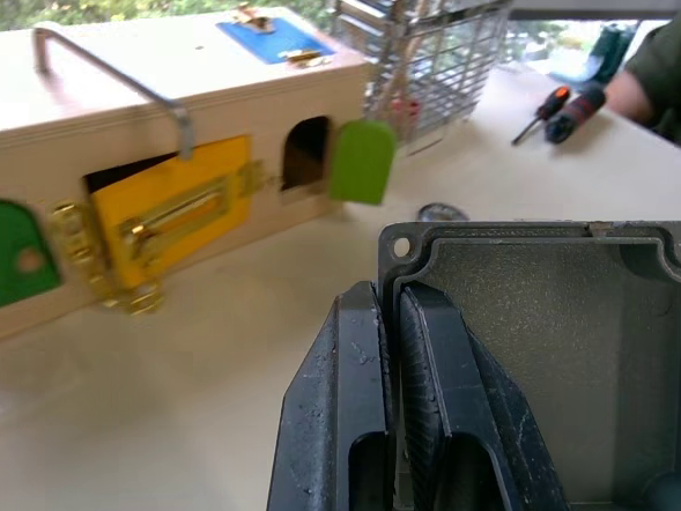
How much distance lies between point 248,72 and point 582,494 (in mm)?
256

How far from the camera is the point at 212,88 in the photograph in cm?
24.5

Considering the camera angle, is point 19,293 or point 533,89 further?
point 533,89

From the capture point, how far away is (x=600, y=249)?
4.18 inches

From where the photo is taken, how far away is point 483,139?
20.56 inches

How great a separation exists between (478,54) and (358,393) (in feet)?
1.55

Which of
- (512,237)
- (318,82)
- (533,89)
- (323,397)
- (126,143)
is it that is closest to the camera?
(323,397)

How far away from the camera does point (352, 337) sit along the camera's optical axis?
7.2 centimetres

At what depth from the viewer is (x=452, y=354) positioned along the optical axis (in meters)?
0.07

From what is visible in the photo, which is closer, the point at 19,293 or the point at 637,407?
the point at 637,407

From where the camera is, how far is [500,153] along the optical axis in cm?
50.4

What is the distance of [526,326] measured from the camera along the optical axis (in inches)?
4.31

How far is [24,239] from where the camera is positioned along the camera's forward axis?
23.3 centimetres

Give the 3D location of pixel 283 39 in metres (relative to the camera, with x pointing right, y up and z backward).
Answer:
(-0.039, 0.149, -0.313)

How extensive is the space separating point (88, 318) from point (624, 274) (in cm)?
28.4

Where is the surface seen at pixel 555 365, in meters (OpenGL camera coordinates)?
(0.053, -0.027, -0.111)

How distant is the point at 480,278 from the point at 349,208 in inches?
11.74

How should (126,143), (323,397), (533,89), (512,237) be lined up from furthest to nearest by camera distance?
(533,89) → (126,143) → (512,237) → (323,397)

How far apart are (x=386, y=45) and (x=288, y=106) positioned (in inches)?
4.75

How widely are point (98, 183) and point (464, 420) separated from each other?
0.23 metres

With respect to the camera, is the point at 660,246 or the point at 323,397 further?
the point at 660,246

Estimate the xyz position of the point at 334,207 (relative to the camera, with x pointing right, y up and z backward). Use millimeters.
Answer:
(-5, 41, -389)

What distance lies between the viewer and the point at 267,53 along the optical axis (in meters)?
0.29
